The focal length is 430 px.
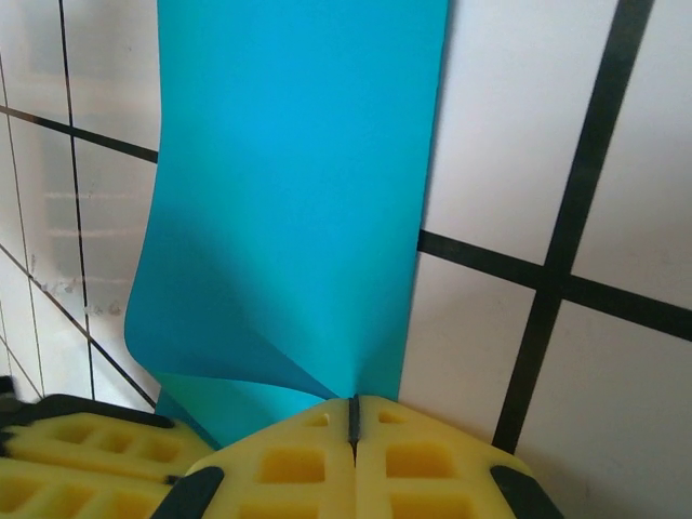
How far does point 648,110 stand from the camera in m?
0.053

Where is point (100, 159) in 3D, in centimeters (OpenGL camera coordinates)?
(-9.7, 4.1, -16.8)

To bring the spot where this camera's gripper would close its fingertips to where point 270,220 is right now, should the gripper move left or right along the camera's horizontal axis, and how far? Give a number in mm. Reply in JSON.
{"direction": "left", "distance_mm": 20}

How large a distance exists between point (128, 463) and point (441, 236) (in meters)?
0.095

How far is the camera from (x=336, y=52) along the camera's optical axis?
0.273 ft

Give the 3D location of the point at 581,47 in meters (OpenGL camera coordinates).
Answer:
(0.032, 0.029, -0.057)

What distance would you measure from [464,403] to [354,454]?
0.024 metres

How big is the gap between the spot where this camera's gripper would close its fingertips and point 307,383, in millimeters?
18

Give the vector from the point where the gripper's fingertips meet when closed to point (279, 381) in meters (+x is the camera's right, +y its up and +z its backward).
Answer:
(-0.020, 0.003, -0.020)

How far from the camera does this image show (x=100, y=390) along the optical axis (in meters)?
0.218

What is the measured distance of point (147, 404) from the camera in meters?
0.179

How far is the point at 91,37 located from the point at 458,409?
6.87 inches

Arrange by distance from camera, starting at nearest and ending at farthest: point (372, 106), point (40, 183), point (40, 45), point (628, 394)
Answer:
1. point (628, 394)
2. point (372, 106)
3. point (40, 45)
4. point (40, 183)

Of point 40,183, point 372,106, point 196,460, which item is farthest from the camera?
point 40,183

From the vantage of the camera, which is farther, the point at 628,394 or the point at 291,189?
the point at 291,189

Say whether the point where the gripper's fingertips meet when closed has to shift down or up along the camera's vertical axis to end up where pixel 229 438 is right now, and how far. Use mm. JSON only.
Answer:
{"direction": "down", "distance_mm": 19}

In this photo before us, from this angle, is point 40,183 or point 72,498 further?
point 40,183

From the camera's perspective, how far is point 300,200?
97 millimetres

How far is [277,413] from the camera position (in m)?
0.117

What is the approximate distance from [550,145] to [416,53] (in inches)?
1.09

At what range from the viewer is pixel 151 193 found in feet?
0.470

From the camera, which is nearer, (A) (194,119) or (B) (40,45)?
(A) (194,119)

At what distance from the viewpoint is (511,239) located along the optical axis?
67mm

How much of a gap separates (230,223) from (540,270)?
0.260ft

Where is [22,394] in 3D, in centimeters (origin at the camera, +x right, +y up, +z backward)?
(-27.3, -11.0, -35.7)

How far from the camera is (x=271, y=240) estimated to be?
0.347ft
